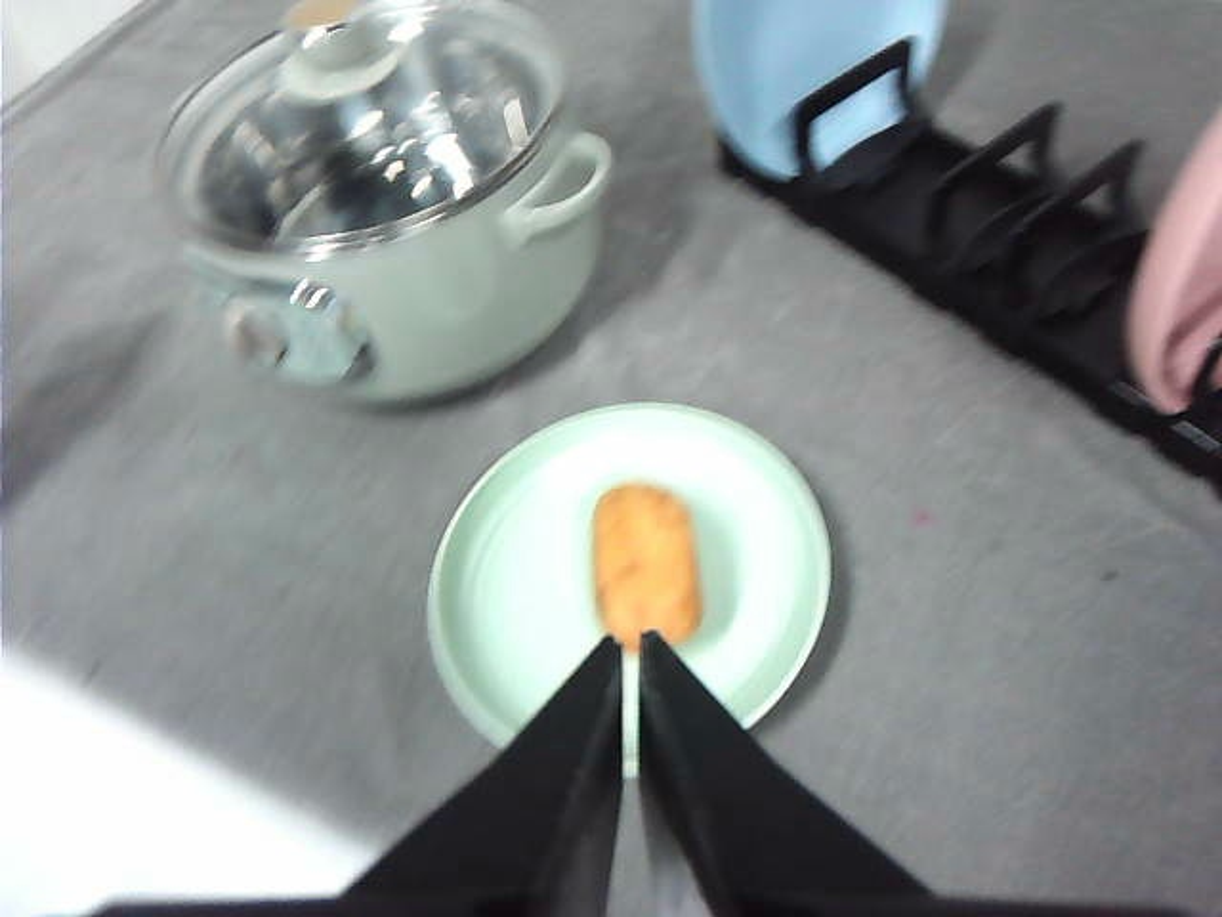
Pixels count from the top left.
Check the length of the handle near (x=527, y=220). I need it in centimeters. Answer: 8 cm
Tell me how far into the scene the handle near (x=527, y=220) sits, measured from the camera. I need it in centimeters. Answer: 45 cm
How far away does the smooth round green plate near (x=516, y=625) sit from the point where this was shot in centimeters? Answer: 44 cm
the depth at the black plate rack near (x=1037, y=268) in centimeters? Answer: 52 cm
